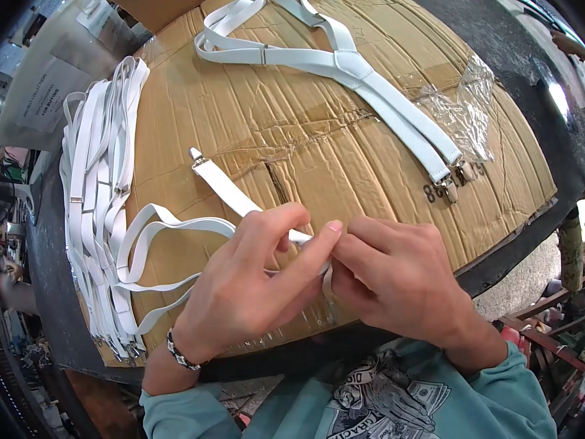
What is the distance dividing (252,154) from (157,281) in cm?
23.0

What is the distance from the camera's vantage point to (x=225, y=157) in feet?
0.893

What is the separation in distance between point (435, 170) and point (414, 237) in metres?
0.127

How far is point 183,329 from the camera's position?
0.171 m

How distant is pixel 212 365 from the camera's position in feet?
0.867

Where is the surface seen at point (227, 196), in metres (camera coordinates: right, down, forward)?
(-0.074, -0.027, 0.247)

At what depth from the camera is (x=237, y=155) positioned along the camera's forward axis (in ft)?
0.883

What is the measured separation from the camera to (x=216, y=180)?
0.255 m

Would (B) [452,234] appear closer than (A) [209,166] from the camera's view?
Yes

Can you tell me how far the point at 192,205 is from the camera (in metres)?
0.277

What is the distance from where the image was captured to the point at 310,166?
0.246 metres

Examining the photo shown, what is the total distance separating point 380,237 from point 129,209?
36.7cm

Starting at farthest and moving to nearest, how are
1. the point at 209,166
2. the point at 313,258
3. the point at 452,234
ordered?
the point at 209,166
the point at 452,234
the point at 313,258

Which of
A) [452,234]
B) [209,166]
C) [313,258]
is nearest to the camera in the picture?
[313,258]

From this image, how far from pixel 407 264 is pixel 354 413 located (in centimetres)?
20.5

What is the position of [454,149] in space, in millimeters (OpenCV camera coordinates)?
(187, -82, 202)

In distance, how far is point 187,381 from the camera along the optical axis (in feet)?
0.689

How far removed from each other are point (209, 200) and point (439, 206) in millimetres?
275

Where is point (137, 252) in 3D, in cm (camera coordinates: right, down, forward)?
(-22.1, 4.6, 26.3)

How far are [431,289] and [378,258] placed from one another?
42 millimetres

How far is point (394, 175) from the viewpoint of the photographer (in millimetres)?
224

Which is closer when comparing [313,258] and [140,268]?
[313,258]
